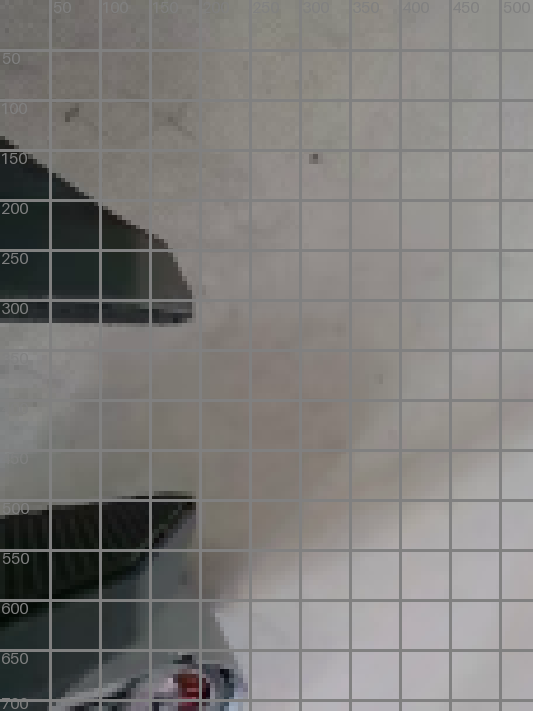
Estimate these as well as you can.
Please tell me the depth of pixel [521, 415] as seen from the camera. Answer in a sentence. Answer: Judging by eye, pixel [521, 415] is 282 millimetres from the camera.
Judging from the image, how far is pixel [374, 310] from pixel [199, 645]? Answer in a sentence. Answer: Pixel [374, 310] and pixel [199, 645] sit about 98 millimetres from each other.
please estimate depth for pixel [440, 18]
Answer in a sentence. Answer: The camera depth at pixel [440, 18] is 155 millimetres.
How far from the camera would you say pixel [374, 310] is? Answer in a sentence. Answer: From where the picture was taken, pixel [374, 310] is about 210 millimetres away.
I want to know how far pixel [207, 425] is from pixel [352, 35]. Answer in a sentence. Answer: The vector from pixel [207, 425] to pixel [352, 35] has a length of 101 millimetres.
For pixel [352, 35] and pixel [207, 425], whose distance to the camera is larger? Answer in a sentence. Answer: Between pixel [207, 425] and pixel [352, 35], the one that lies farther from the camera is pixel [207, 425].
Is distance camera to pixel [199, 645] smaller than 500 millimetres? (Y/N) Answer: Y
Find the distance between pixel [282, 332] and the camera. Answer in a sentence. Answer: From the lens, pixel [282, 332] is about 197 millimetres away.
